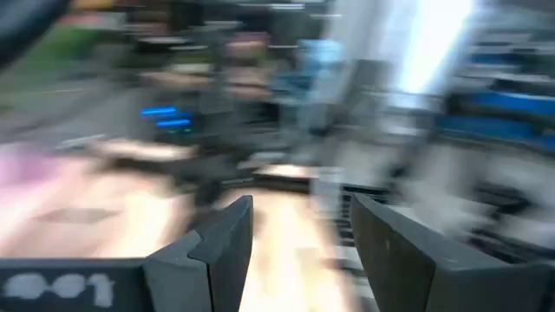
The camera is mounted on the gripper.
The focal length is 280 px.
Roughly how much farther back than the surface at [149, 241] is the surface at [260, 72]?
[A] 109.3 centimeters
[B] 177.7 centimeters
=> [B]
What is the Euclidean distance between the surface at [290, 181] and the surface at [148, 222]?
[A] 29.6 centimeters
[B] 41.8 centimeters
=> [B]
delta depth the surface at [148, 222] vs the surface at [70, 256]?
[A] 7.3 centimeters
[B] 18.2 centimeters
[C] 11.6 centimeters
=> [C]
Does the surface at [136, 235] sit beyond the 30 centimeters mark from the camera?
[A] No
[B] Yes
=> [B]
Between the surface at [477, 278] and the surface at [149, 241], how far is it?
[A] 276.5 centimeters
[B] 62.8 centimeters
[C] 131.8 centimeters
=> [B]
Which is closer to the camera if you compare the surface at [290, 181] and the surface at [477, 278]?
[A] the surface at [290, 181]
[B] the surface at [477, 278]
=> [B]
